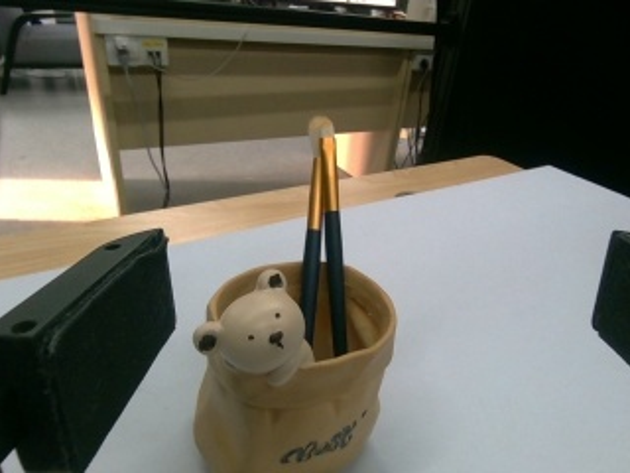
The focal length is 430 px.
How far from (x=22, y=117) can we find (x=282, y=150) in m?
1.589

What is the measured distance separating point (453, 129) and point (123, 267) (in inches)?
61.75

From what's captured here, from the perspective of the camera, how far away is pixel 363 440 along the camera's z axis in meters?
0.190

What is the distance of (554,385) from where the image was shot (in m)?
0.249

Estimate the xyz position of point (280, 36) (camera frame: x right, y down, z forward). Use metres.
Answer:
(-0.115, -0.680, 1.456)

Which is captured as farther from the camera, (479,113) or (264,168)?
(264,168)

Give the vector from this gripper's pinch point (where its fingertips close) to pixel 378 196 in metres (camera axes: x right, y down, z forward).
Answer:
(0.061, -0.050, 0.399)

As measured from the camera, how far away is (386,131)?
1.927m

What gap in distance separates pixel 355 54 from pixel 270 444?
1.701m

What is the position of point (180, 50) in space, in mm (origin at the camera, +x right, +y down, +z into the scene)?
(-422, -586, 1364)

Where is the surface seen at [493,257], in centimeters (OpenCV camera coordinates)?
(15.9, 1.8, 37.2)

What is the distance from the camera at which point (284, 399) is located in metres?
0.152

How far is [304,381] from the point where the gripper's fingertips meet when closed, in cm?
6.6

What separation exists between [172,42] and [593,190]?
1.260 m

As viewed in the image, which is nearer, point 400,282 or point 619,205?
point 400,282

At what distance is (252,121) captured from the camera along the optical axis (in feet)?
5.266

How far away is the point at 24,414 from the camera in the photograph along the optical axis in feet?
0.192

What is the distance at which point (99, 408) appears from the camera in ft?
0.219

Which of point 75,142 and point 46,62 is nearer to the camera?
point 75,142

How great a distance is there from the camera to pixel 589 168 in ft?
3.496

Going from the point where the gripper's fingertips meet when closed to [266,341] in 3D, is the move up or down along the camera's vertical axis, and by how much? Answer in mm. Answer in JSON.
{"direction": "down", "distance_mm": 30}

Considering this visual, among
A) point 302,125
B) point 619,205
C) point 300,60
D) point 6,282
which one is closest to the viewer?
point 6,282

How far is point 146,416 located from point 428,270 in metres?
0.226

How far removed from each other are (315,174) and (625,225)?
1.377 feet

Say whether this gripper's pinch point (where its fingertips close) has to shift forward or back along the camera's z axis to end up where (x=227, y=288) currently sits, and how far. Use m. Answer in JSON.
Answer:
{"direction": "forward", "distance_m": 0.072}

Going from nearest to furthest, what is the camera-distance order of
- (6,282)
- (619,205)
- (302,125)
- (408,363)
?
1. (408,363)
2. (6,282)
3. (619,205)
4. (302,125)

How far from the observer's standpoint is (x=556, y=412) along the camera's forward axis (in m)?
0.232
